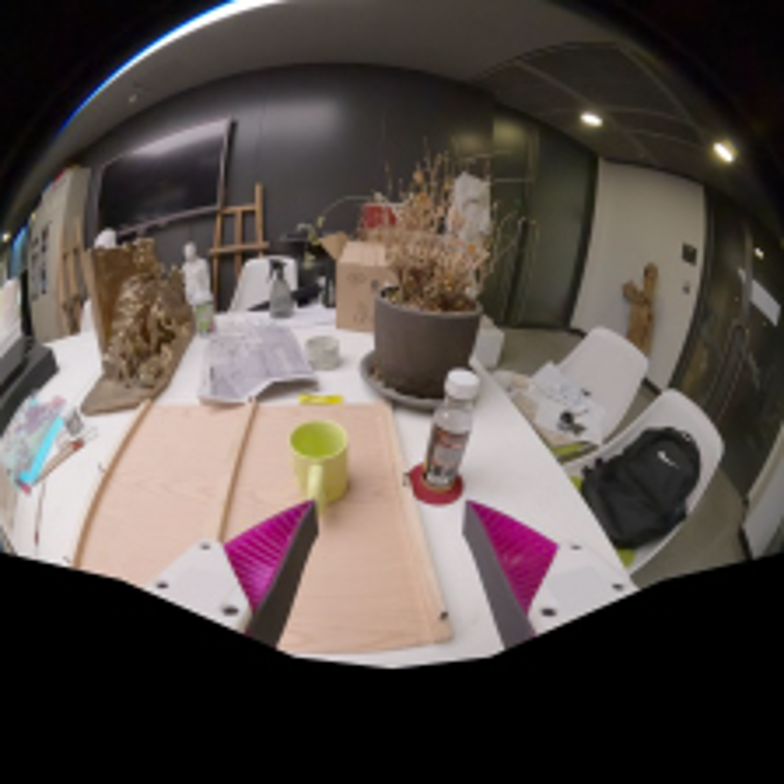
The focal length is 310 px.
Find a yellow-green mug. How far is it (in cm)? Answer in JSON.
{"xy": [323, 474], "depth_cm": 35.9}
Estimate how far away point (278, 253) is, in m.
2.260
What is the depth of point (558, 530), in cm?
39.1
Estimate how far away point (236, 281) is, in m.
2.286
